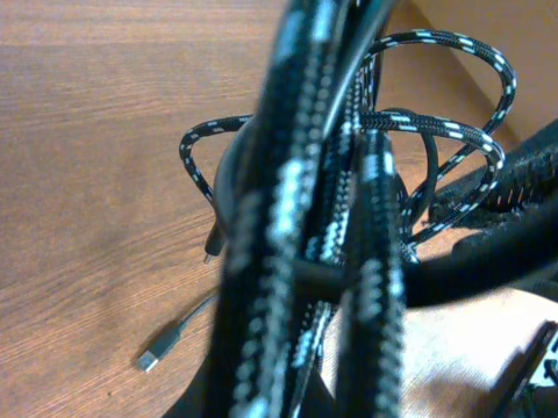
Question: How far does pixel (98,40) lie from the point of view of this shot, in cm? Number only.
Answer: 42.4

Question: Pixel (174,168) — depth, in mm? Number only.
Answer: 398

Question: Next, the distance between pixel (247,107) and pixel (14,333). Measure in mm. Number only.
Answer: 354

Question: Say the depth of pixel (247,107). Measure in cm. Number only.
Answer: 49.5

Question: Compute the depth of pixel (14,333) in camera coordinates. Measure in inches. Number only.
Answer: 10.5

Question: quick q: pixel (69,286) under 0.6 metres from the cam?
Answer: Yes

